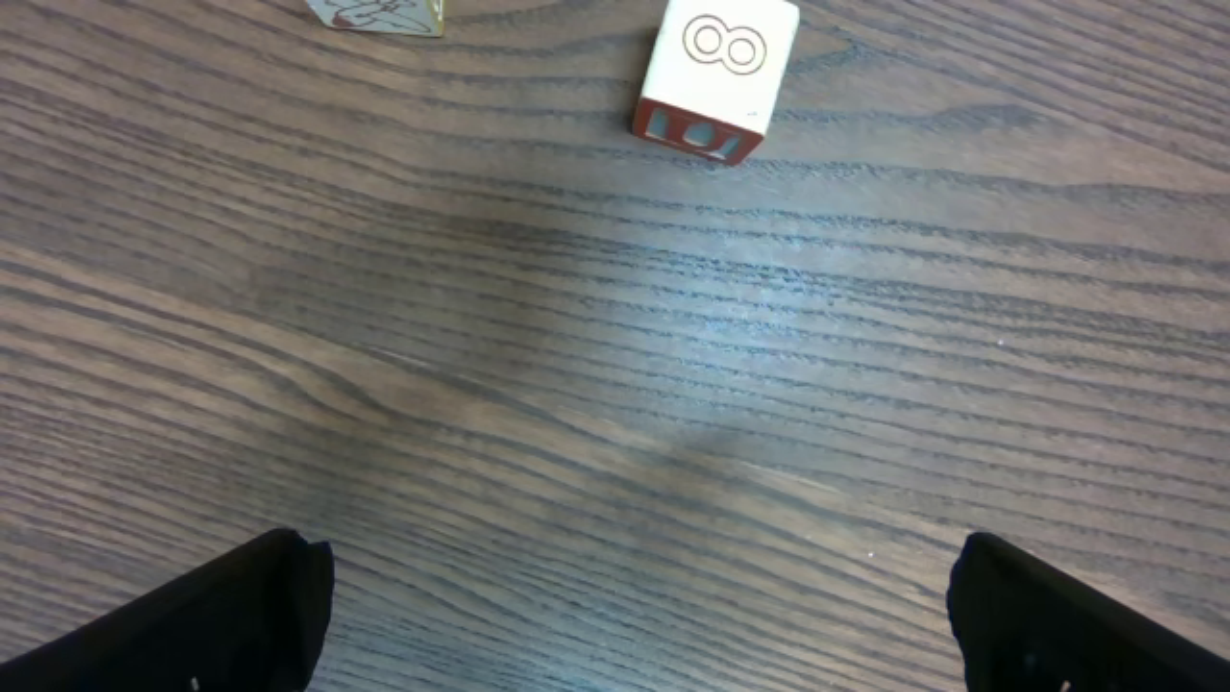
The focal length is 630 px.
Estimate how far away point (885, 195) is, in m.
0.175
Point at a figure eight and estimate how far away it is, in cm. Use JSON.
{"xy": [713, 74], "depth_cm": 14.2}
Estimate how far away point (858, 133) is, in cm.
17.4
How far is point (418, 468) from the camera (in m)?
0.170
